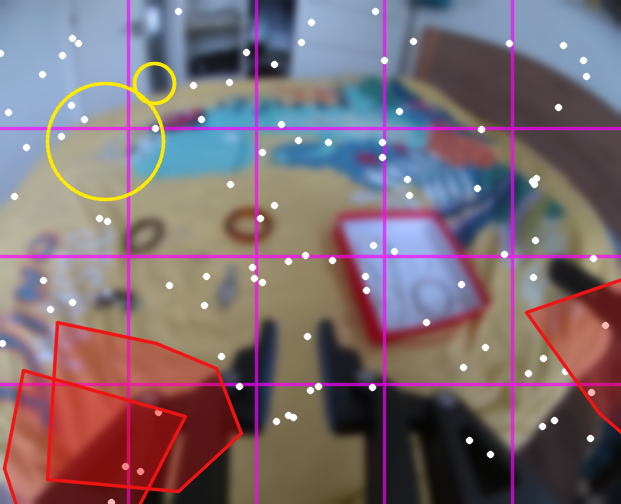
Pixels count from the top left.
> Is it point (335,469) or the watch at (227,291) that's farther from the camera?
The watch at (227,291)
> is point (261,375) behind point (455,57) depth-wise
No
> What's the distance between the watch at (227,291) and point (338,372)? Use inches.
11.4 in
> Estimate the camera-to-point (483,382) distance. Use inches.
11.1 in
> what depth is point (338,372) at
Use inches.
3.2 in
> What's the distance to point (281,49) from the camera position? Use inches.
48.3 in
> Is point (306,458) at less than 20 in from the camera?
Yes
